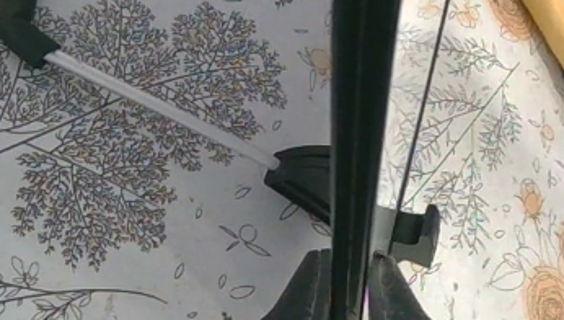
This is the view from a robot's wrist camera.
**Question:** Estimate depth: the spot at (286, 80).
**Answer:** About 28.1cm.

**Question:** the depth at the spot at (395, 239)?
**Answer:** About 25.7cm.

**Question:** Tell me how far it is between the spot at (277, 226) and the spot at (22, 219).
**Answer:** About 8.7cm.

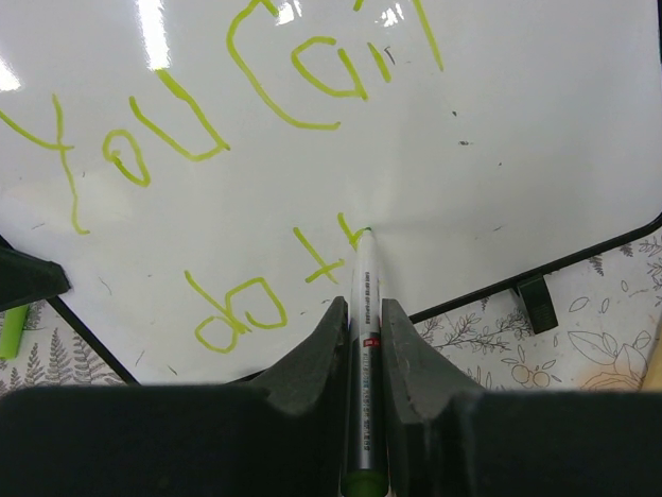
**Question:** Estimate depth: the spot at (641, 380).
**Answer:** About 21.4cm.

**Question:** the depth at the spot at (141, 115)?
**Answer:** About 19.1cm.

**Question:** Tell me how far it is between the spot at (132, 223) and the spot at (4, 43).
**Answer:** About 8.0cm.

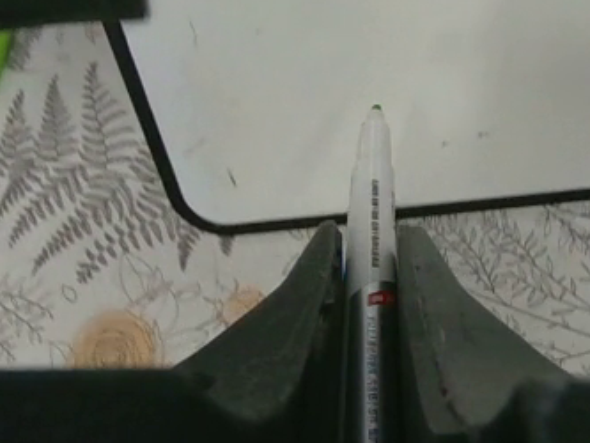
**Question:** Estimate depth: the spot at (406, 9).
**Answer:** About 23.8cm.

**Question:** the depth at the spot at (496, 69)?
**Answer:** About 24.6cm.

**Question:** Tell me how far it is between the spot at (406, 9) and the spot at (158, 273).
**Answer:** About 15.6cm.

